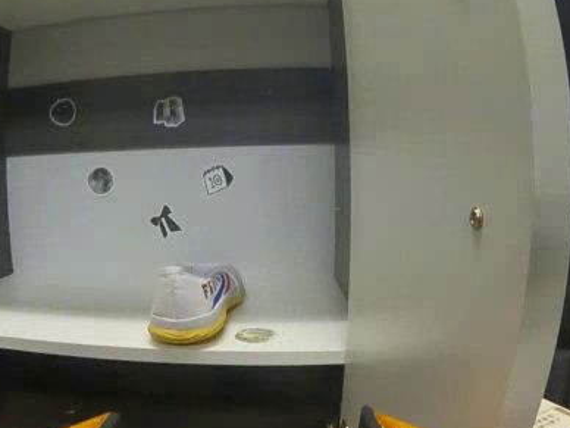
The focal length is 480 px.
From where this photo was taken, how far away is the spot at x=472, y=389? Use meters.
0.140 meters from the camera.
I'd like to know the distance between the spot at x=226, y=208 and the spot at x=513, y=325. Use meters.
I get 0.534 meters.
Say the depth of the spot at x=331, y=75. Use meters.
0.616 meters from the camera.
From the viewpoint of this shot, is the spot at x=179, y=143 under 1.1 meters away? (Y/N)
Y
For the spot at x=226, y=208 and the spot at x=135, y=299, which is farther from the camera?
I think the spot at x=226, y=208.
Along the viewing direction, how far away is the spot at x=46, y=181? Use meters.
That's 0.616 meters.
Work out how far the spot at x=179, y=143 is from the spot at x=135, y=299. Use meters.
I get 0.245 meters.
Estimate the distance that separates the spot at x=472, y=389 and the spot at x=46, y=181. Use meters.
That's roughly 0.639 meters.
